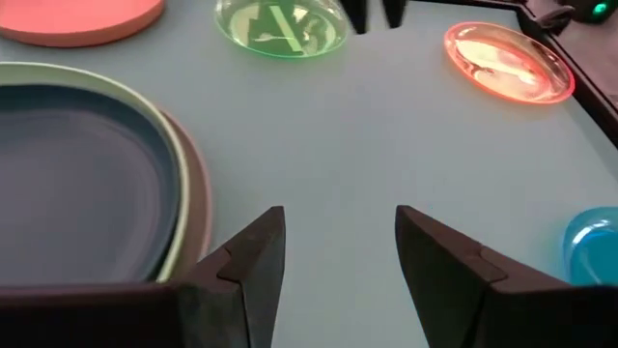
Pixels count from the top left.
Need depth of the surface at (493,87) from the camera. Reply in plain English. The surface at (493,87) has a depth from the camera of 35.4cm.
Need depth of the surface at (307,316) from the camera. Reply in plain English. The surface at (307,316) has a depth from the camera of 19.5cm.
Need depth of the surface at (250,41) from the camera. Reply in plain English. The surface at (250,41) has a depth from the camera of 34.2cm.
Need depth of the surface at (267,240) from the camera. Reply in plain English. The surface at (267,240) has a depth from the camera of 7.9cm.
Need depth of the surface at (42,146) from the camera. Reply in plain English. The surface at (42,146) has a depth from the camera of 22.7cm.
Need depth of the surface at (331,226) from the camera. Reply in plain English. The surface at (331,226) has a depth from the camera of 23.2cm.
